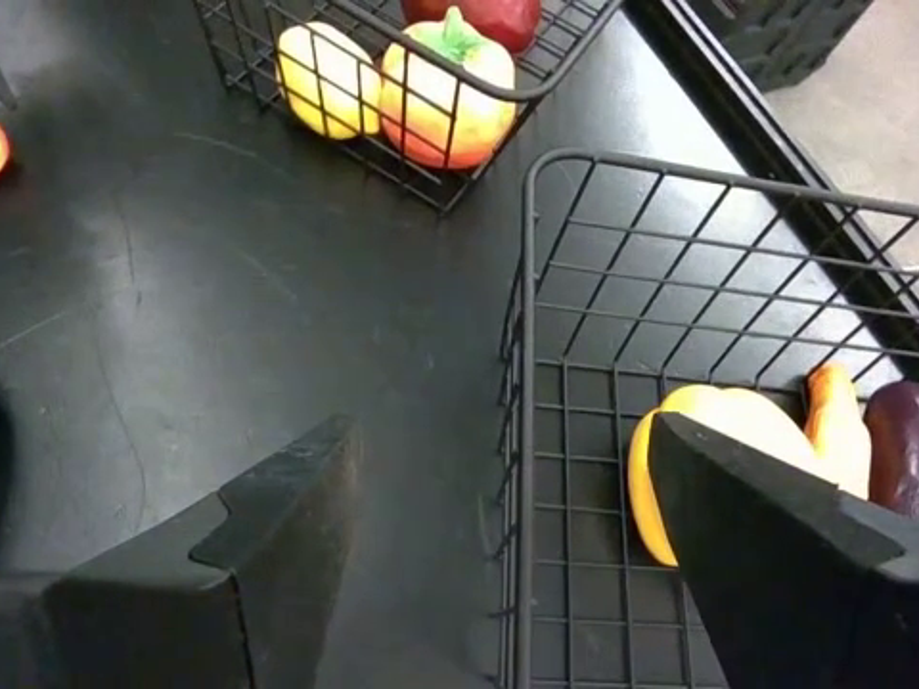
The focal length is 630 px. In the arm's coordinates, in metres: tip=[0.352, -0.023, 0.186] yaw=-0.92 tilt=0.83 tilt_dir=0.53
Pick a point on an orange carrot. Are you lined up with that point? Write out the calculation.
Orange carrot: pixel (835, 425)
Going straight down, the gripper lands at: (427, 575)
Gap right in the image ≈ 0.198 m
Gap up in the image ≈ 0.069 m
Image right, in the arm's axes = (cos(yaw), sin(yaw)) = (cos(-0.92), sin(-0.92)) = (0.606, -0.796)
Image up, in the arm's axes = (-sin(yaw), cos(yaw)) = (0.796, 0.606)
Move = gap right × image right + gap up × image up = 0.198 × (0.606, -0.796) + 0.069 × (0.796, 0.606) = (0.175, -0.116) m
Goal = tip + move = (0.352, -0.023) + (0.175, -0.116) = (0.527, -0.139) m
Length of the move = √(0.175² + (-0.116)²) = 0.210 m
Lined up (within 0.02 m)? 0.210 ≥ 0.02, so no
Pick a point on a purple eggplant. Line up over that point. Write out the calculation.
Purple eggplant: pixel (918, 446)
Going straight down, the gripper lands at: (427, 575)
Gap right in the image ≈ 0.238 m
Gap up in the image ≈ 0.058 m
Image right, in the arm's axes = (cos(yaw), sin(yaw)) = (cos(-0.92), sin(-0.92)) = (0.606, -0.796)
Image up, in the arm's axes = (-sin(yaw), cos(yaw)) = (0.796, 0.606)
Move = gap right × image right + gap up × image up = 0.238 × (0.606, -0.796) + 0.058 × (0.796, 0.606) = (0.190, -0.154) m
Goal = tip + move = (0.352, -0.023) + (0.190, -0.154) = (0.542, -0.177) m
Length of the move = √(0.190² + (-0.154)²) = 0.245 m
Lined up before the move (within 0.02 m)? 0.245 ≥ 0.02, so no
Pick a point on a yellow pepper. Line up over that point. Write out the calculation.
Yellow pepper: pixel (734, 416)
Going straight down, the gripper lands at: (427, 575)
Gap right in the image ≈ 0.126 m
Gap up in the image ≈ 0.060 m
Image right, in the arm's axes = (cos(yaw), sin(yaw)) = (cos(-0.92), sin(-0.92)) = (0.606, -0.796)
Image up, in the arm's axes = (-sin(yaw), cos(yaw)) = (0.796, 0.606)
Move = gap right × image right + gap up × image up = 0.126 × (0.606, -0.796) + 0.060 × (0.796, 0.606) = (0.124, -0.064) m
Goal = tip + move = (0.352, -0.023) + (0.124, -0.064) = (0.476, -0.087) m
Length of the move = √(0.124² + (-0.064)²) = 0.140 m
Lined up before the move (within 0.02 m)? 0.140 ≥ 0.02, so no
